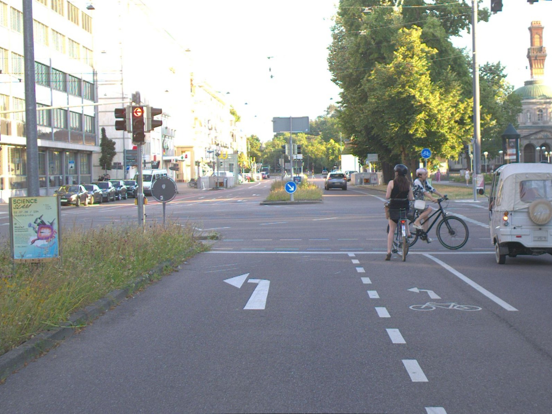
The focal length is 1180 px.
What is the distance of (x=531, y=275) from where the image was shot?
59.4ft

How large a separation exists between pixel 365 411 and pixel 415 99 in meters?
72.7

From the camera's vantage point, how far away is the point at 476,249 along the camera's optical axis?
978 inches

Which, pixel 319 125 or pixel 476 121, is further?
pixel 476 121

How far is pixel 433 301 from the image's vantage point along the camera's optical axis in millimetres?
14395

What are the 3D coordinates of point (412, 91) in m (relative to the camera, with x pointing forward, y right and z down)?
(78.44, 9.07, -7.62)

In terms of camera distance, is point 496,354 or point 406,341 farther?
point 406,341

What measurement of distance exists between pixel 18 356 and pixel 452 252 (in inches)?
609

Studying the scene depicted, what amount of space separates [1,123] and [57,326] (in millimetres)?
56559

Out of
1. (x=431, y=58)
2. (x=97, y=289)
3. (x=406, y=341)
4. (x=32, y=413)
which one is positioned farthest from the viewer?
(x=431, y=58)

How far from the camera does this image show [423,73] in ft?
252

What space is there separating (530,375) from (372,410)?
72.0 inches

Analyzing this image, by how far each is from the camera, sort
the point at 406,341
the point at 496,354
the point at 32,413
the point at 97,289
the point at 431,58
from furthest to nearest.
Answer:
the point at 431,58
the point at 97,289
the point at 406,341
the point at 496,354
the point at 32,413

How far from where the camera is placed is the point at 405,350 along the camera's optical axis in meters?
10.4

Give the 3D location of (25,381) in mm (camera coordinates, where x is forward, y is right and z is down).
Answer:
(8740, -1846, 1275)

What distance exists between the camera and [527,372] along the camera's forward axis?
9.24 metres

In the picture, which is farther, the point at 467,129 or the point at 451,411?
the point at 467,129

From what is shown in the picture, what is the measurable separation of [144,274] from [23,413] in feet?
27.0

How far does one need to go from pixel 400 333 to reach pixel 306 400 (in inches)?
140

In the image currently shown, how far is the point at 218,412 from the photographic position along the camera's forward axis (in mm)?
7747

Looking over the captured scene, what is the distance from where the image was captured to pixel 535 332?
11.6m

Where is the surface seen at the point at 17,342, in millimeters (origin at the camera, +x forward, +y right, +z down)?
(9632, -2101, 1090)

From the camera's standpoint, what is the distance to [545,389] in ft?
28.1
